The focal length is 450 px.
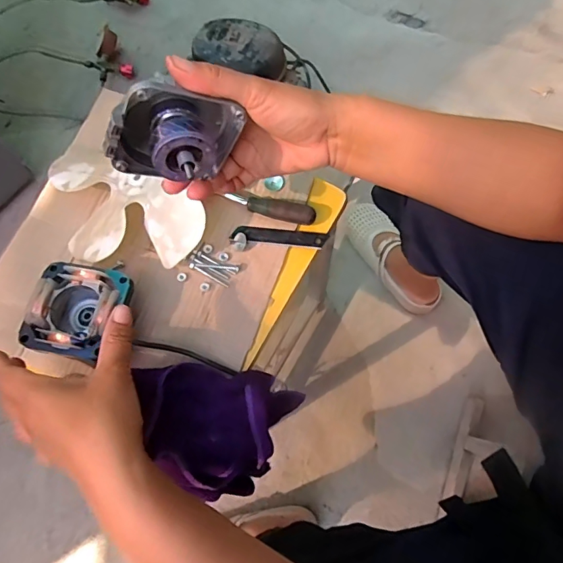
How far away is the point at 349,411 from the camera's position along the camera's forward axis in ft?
2.716

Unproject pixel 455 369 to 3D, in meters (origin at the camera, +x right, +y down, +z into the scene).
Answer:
(0.327, 0.165, 0.840)

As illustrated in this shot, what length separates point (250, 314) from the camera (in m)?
0.448

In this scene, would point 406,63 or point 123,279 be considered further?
point 406,63

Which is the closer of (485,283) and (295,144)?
(295,144)

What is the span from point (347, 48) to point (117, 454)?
1.078m

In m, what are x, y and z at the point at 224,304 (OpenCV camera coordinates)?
(-0.055, 0.022, 0.452)

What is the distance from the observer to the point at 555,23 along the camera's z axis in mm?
1012

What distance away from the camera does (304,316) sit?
0.806 metres

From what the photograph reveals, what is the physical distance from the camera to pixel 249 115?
1.059 feet

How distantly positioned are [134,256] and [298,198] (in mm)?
178

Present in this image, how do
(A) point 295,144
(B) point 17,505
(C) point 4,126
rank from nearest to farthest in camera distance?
(A) point 295,144
(B) point 17,505
(C) point 4,126

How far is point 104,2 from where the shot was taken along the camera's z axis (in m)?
1.079

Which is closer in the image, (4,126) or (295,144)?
(295,144)

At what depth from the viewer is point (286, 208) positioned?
0.458m

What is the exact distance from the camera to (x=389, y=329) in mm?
877

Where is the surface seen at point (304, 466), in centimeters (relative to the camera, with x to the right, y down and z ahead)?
(4.2, 32.9, 81.6)

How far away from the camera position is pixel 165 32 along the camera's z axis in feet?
3.684

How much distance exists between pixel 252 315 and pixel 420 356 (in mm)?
507

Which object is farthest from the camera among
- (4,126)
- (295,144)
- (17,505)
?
(4,126)

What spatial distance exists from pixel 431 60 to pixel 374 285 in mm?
571

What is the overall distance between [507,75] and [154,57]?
83.8 centimetres

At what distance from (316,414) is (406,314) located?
0.256m
